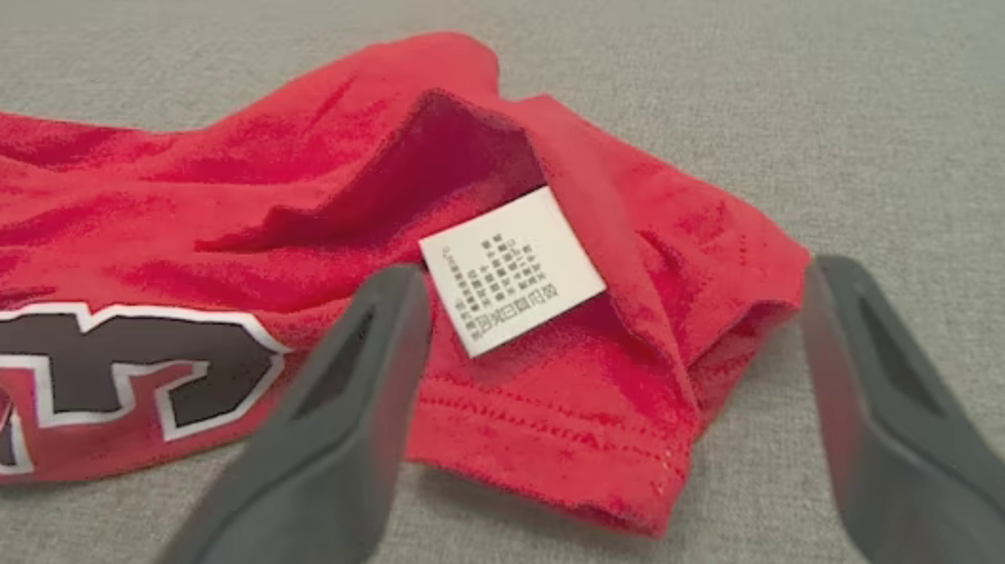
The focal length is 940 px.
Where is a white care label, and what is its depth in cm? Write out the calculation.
Pixel: (504, 261)
Edges: (483, 215), (538, 325)
Apparent span = √((538 - 483)² + (325 - 215)²) = 123 px
Real span ≈ 2.5 cm
Depth = focal length · real span / apparent span = 940 · 2.5 / 123 = 19.1 cm
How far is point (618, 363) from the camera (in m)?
0.19
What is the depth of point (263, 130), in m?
0.28
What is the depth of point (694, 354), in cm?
19.6
